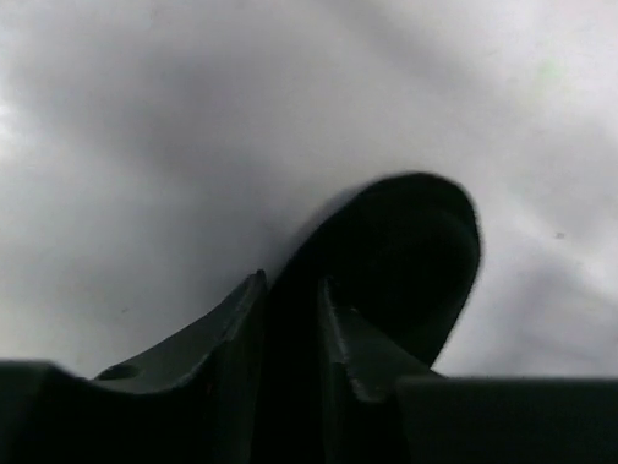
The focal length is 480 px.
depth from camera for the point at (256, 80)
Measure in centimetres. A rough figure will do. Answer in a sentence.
Looking through the camera, the point at (256, 80) is about 13 centimetres away.
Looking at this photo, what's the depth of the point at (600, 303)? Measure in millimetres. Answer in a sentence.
From the lens, the point at (600, 303) is about 238 millimetres away.
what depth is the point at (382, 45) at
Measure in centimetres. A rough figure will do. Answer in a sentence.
The point at (382, 45) is at a depth of 14 centimetres.
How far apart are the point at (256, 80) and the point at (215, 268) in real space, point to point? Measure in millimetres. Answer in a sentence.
A straight line from the point at (256, 80) to the point at (215, 268) would be 57 millimetres long.
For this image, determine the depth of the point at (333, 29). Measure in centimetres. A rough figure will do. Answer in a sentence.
In camera coordinates, the point at (333, 29) has a depth of 13 centimetres.
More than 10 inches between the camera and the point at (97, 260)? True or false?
false
